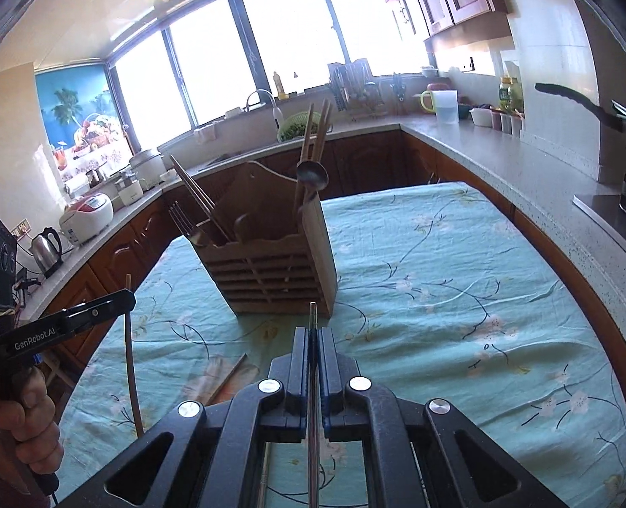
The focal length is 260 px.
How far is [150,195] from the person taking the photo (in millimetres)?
1257

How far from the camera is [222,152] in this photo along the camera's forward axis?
1682mm

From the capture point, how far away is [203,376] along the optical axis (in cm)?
25.5

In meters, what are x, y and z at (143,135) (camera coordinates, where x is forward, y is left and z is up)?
(1.749, 1.471, 1.059)

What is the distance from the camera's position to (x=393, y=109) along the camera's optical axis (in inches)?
52.95

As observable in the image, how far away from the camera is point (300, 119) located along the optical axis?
137.5cm

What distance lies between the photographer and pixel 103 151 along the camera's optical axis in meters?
1.426

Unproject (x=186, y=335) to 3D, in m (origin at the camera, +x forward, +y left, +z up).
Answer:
(0.316, 0.175, -0.112)

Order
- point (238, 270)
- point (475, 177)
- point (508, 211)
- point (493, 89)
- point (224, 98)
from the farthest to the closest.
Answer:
point (224, 98) > point (493, 89) > point (475, 177) > point (508, 211) > point (238, 270)

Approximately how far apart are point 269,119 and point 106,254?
1.262m

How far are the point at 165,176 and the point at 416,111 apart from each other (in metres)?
1.624

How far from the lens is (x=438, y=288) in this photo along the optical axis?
27.7 cm

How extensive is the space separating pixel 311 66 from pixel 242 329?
1.761m

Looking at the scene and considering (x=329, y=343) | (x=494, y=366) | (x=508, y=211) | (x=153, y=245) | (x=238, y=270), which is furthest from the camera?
(x=153, y=245)

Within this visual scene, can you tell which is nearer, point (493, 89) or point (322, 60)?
point (493, 89)

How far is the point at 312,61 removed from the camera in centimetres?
140.2

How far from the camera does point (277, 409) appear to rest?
0.065 m

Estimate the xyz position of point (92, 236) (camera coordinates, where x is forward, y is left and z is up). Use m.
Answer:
(0.923, 1.072, 0.104)

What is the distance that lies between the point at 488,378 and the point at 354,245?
27.0cm

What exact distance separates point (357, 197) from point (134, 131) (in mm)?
2252

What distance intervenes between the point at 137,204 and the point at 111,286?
0.537 m

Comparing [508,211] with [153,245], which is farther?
[153,245]

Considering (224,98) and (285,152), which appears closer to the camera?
(285,152)
